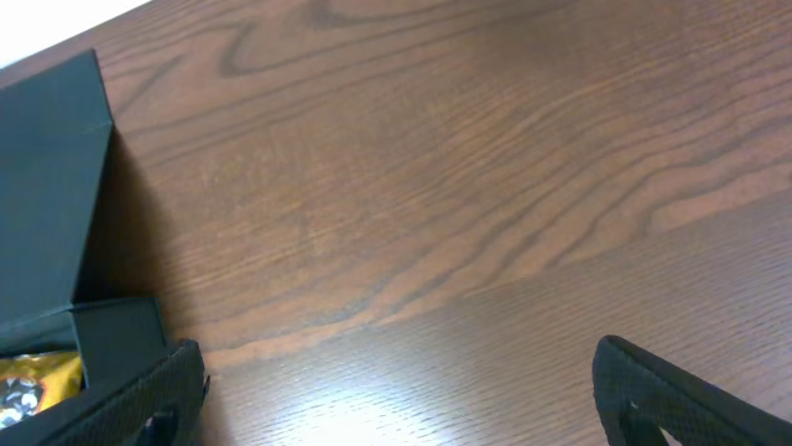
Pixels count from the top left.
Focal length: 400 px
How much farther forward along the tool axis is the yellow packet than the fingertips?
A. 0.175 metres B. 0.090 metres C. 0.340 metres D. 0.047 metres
A
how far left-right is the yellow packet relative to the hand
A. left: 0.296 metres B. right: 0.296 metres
A
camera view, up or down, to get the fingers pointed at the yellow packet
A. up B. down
B
